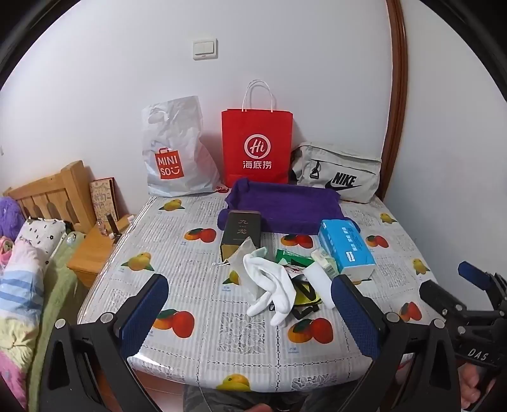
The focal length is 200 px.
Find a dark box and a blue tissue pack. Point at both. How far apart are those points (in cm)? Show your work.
Dark box: pixel (243, 223), depth ≈ 43.0 cm
Blue tissue pack: pixel (340, 238), depth ≈ 40.5 cm
Offset in the image plane ≈ 22.1 cm
Depth offset = 43.0 - 40.5 = 2.5 cm
Straight-line distance = √(offset in the image plane² + depth offset²) = √(22.1² + 2.5²) = 22.2 cm
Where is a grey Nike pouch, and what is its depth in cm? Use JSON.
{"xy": [319, 165], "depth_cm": 62.3}
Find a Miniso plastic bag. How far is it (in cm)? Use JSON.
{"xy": [180, 166], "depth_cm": 54.4}
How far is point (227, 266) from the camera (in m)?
0.414
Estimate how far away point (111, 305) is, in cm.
29.5
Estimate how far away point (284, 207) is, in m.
0.598
